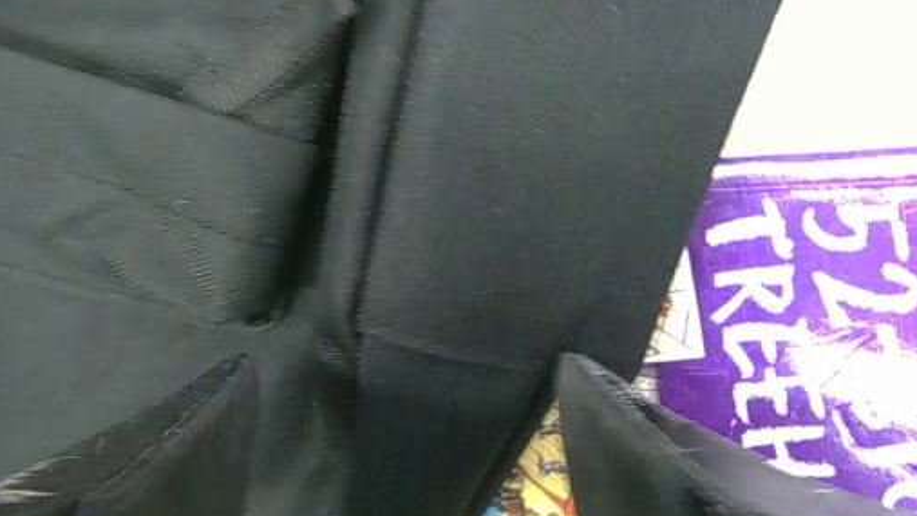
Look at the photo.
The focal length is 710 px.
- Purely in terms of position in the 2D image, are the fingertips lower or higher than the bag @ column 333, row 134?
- In the 2D image, the fingertips appear lower than the bag @ column 333, row 134.
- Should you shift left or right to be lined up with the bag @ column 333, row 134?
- The bag @ column 333, row 134? left.
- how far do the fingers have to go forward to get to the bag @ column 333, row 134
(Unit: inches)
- 1.4 inches from the fingertips.
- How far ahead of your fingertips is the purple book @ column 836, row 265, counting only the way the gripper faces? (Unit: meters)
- 0.012 meters more.
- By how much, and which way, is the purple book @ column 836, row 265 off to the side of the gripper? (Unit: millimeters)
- Looks like 86 millimeters to the right.
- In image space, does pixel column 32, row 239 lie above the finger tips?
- Yes.
